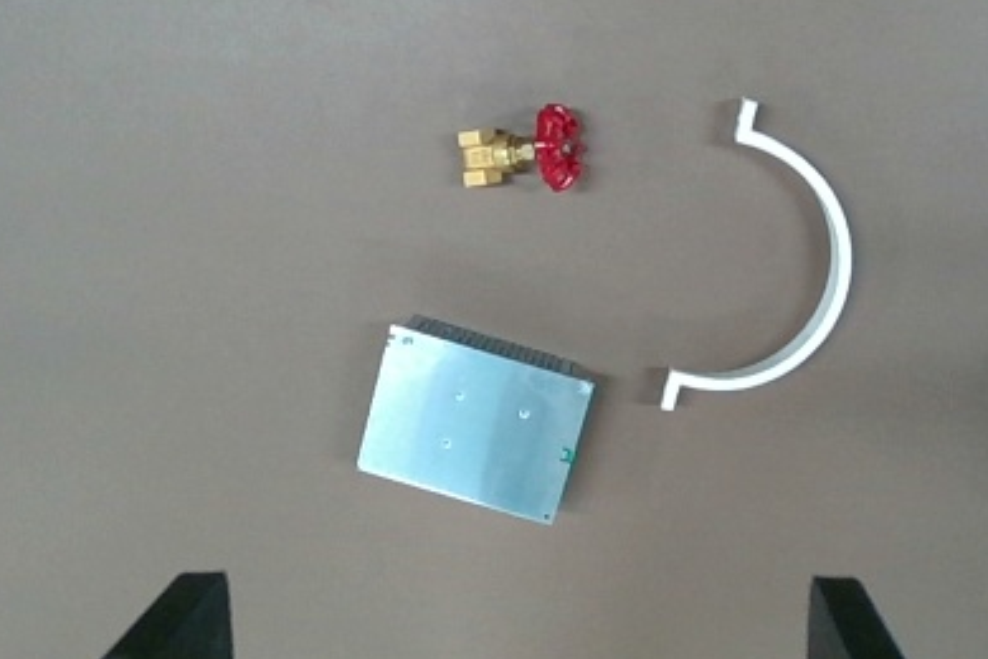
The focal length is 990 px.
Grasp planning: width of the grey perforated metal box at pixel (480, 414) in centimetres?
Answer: 12.9 cm
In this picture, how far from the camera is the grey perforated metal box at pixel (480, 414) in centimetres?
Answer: 60.8 cm
